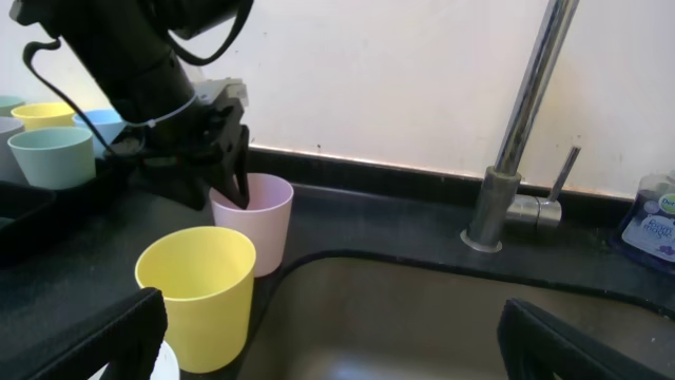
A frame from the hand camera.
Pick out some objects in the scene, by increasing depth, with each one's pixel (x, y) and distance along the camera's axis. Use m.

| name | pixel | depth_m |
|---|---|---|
| yellow cup | [204, 276] | 0.270 |
| sink basin | [333, 318] | 0.308 |
| black tray | [33, 220] | 0.329 |
| light green cup | [56, 157] | 0.364 |
| metal faucet | [499, 201] | 0.375 |
| dish soap bottle | [647, 233] | 0.399 |
| yellow cup | [35, 116] | 0.441 |

